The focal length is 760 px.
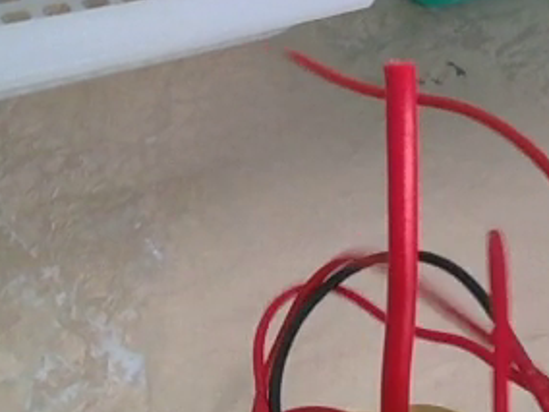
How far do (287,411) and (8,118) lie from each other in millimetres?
154

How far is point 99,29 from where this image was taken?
206 mm

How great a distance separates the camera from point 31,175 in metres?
0.297

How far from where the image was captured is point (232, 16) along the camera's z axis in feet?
0.727

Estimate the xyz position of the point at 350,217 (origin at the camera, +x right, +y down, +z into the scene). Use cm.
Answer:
(3.4, 0.5, 33.3)

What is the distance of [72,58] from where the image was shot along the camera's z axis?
7.99 inches

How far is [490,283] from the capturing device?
0.340 meters

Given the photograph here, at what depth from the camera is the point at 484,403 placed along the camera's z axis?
1.062 feet

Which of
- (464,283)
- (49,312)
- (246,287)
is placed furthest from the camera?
(464,283)

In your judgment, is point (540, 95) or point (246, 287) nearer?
point (246, 287)

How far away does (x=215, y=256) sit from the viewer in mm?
308

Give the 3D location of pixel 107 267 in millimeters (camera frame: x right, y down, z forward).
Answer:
(-61, 23, 294)

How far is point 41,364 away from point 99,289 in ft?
0.106

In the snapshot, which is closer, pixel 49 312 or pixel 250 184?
pixel 49 312

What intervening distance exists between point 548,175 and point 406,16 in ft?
0.359

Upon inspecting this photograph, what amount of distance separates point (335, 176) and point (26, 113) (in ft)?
0.421

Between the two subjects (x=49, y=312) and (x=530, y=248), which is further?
(x=530, y=248)

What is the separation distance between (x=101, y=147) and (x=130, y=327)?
0.072 m

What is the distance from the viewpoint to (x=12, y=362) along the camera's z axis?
0.274 metres

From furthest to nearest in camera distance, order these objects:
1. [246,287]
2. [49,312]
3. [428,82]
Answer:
[428,82] > [246,287] > [49,312]

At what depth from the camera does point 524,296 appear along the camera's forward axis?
1.141ft

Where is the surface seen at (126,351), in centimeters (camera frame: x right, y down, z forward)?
(-5.2, 5.2, 28.6)

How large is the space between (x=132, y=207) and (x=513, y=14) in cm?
24.1
